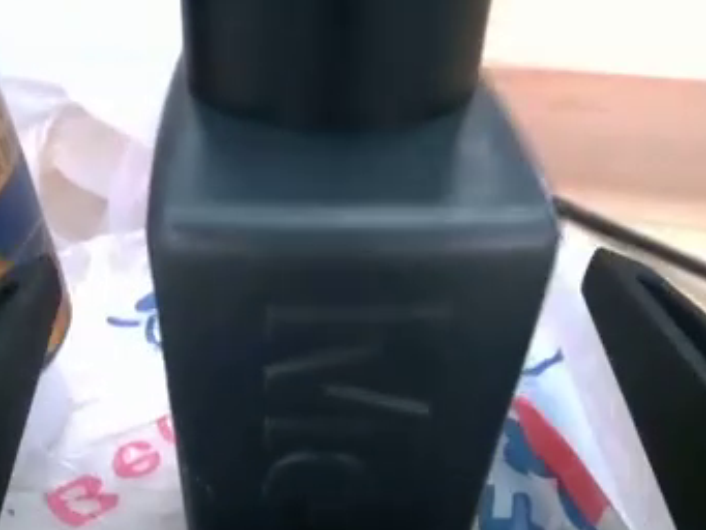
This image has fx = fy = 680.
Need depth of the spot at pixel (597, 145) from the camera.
Estimated at 28.5 centimeters.
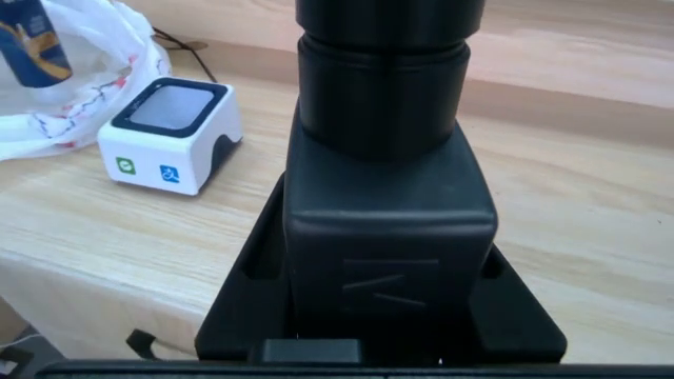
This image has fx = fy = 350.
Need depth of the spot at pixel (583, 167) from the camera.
Estimated at 39.3 centimeters.
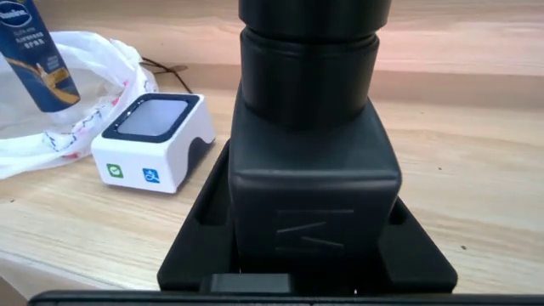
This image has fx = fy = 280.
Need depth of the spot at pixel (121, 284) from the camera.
Estimated at 22.9 centimeters.
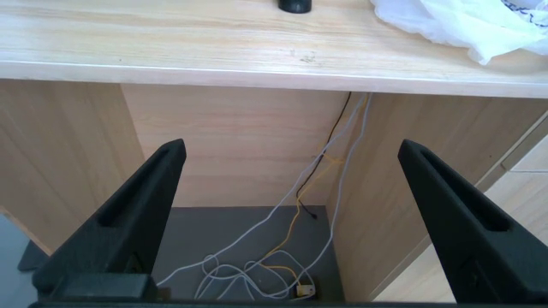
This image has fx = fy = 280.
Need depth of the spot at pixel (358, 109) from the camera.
Estimated at 84.0 centimeters.
